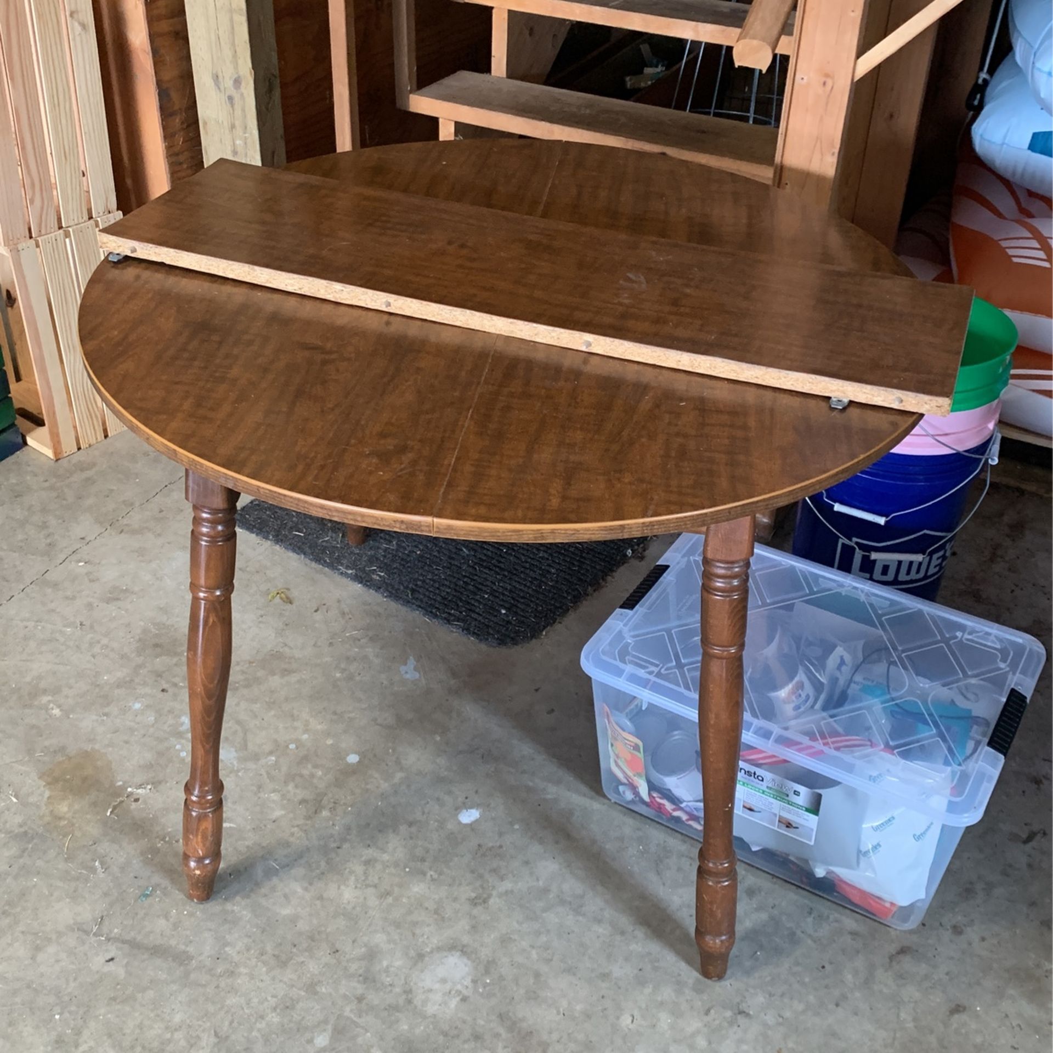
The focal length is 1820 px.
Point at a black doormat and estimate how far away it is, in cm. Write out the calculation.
Location: (453, 571)
Edge pixels: (238, 524), (598, 587)
Span in the image = √((598 - 238)² + (587 - 524)²) = 365 px
Actual span ≈ 56.0 cm
Depth = focal length · actual span / span in the image = 1820 · 56.0 / 365 = 279.2 cm
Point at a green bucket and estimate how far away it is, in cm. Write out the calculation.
Location: (985, 357)
Edge pixels: (973, 408), (995, 306)
Span in the image = √((995 - 973)² + (408 - 306)²) = 104 px
Actual span ≈ 14.5 cm
Depth = focal length · actual span / span in the image = 1820 · 14.5 / 104 = 253.8 cm
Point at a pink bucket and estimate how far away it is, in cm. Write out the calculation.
Location: (951, 432)
Edge pixels: (892, 451), (997, 416)
Span in the image = √((997 - 892)² + (451 - 416)²) = 111 px
Actual span ≈ 15.4 cm
Depth = focal length · actual span / span in the image = 1820 · 15.4 / 111 = 252.5 cm
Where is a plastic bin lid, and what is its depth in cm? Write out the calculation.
Location: (837, 676)
Edge pixels: (616, 613), (1014, 730)
Span in the image = √((1014 - 616)² + (730 - 613)²) = 415 px
Actual span ≈ 52.4 cm
Depth = focal length · actual span / span in the image = 1820 · 52.4 / 415 = 229.8 cm
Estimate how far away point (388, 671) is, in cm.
259.7
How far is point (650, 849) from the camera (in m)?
2.356
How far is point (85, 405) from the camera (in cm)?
304.3
